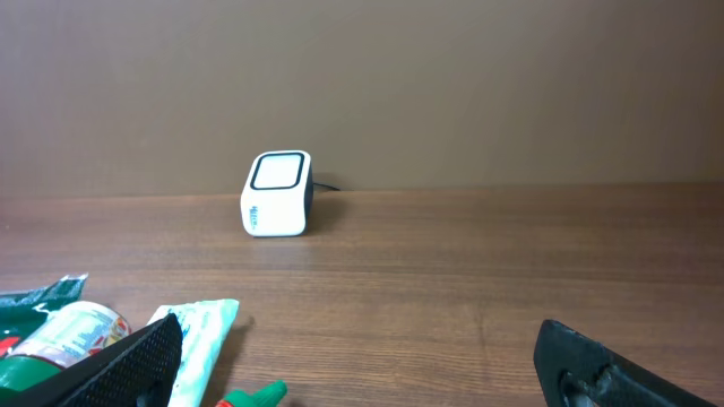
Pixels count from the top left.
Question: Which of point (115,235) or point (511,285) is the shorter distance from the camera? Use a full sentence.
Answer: Depth-wise, of point (115,235) and point (511,285), the nearer is point (511,285).

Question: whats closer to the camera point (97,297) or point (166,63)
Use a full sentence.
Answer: Between point (97,297) and point (166,63), the lens is nearest to point (97,297).

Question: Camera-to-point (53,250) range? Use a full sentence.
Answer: The scene depth at point (53,250) is 53.1 centimeters.

